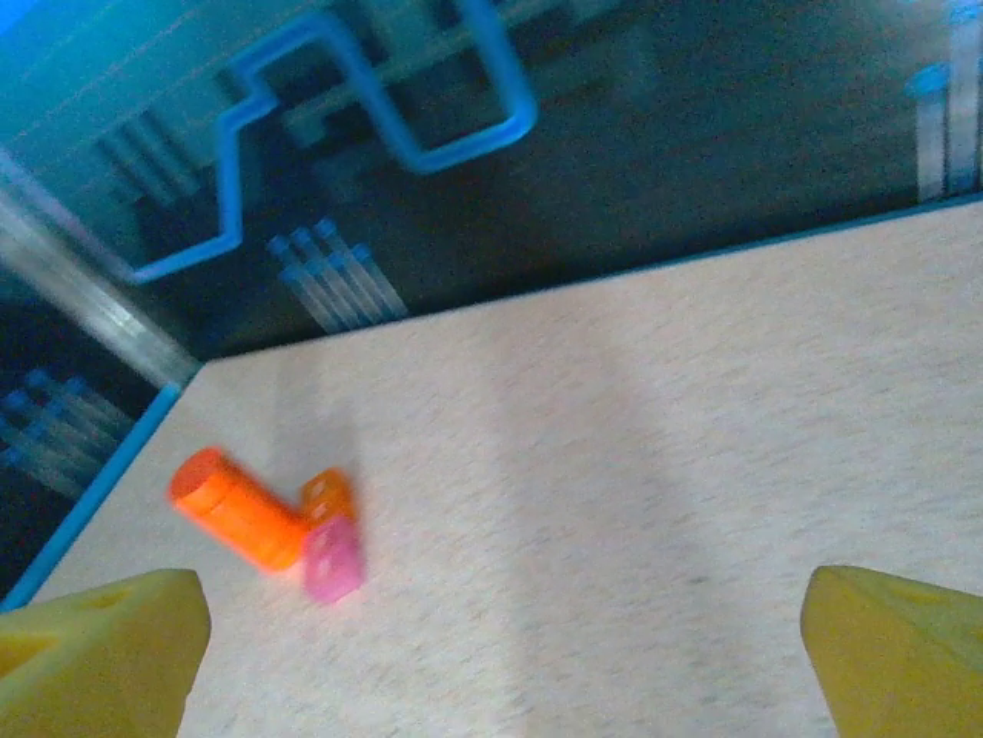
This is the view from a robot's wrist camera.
Question: Suppose someone pokes the bottle seen at 238,508 so it slides left in the picture; does it go toward the centre or away from the centre of the frame?
Answer: Away from the centre.

Question: For the containers seen at 330,551 to come late in a sideways sweep across the picture, which side should the sweep start on, left or right?
Answer: Right.

Question: If the picture stays fixed, which way must the frame move to put the containers seen at 330,551 in the centre, right or left?
Answer: Left.

